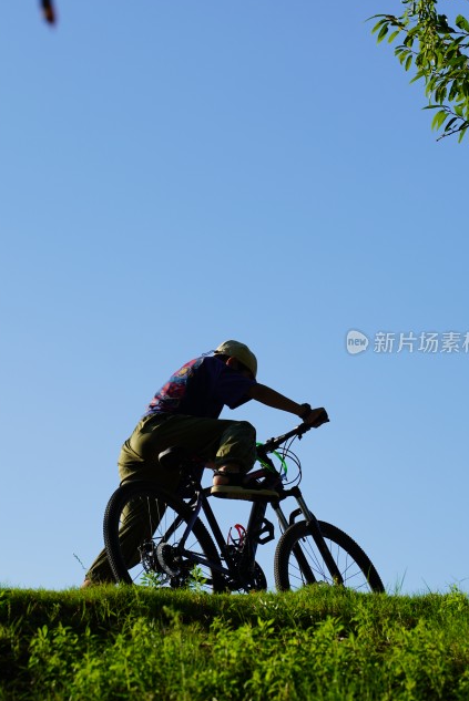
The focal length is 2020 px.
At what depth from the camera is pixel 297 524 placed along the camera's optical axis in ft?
58.4

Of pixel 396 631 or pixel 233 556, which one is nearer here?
pixel 396 631

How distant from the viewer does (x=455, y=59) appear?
22388 mm

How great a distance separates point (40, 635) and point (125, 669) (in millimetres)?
1319

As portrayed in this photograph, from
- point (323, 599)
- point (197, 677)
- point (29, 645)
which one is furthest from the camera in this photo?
point (323, 599)

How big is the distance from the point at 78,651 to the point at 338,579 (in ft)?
19.1

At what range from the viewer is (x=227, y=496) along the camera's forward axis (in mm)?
16958

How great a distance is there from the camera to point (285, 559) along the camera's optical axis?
690 inches

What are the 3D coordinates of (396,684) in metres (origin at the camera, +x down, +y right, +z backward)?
(1.86, 0.90, -11.25)

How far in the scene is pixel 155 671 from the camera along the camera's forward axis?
1083 centimetres

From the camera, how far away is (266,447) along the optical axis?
59.4 feet

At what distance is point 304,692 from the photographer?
10.5 meters

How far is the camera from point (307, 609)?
50.7 feet

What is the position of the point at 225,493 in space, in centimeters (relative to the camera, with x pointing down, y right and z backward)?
(119, -7, -1688)

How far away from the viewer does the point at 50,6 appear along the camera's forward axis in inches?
203

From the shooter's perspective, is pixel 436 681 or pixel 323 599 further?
pixel 323 599

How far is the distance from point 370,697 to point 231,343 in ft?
25.7

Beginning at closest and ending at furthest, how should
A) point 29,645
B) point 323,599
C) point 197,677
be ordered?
point 197,677
point 29,645
point 323,599

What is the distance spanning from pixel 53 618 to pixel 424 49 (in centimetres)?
1068

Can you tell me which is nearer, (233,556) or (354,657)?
(354,657)

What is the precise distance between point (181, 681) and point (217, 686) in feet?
0.94

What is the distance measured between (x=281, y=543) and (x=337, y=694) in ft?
24.0

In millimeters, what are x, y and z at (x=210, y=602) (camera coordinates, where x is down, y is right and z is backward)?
(1907, -184, -15242)
